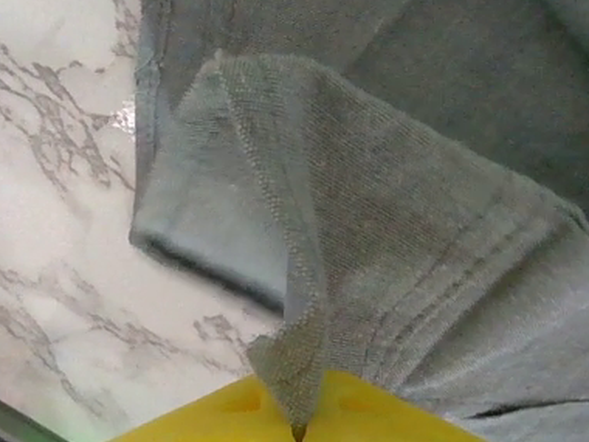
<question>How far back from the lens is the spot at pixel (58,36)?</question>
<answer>About 0.161 m.</answer>
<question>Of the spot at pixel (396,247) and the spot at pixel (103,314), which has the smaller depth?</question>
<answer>The spot at pixel (396,247).</answer>
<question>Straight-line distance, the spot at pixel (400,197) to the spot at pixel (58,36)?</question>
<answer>About 0.103 m.</answer>
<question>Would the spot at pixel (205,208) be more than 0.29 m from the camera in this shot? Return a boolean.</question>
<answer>False</answer>
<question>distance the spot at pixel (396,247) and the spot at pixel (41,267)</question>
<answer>About 0.125 m.</answer>
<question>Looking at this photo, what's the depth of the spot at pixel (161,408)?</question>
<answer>About 0.217 m.</answer>
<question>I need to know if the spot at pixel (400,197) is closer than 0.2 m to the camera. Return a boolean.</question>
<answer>True</answer>
